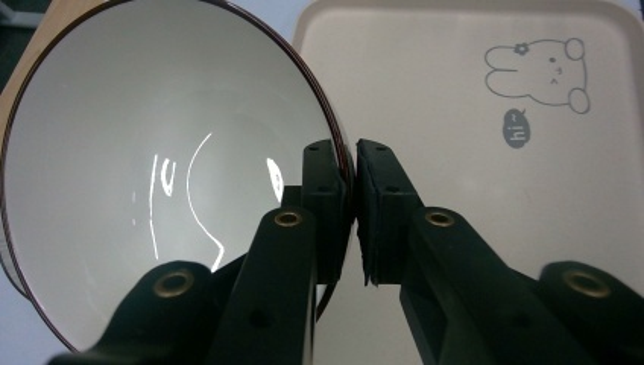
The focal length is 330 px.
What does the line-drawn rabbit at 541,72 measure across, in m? roughly 0.072 m
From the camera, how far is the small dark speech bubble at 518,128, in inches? roughly 9.3 in
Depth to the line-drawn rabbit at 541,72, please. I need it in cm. roughly 24.9 cm
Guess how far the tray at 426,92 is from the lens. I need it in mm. roughly 258 mm
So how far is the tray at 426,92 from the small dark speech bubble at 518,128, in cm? roughly 7.2 cm
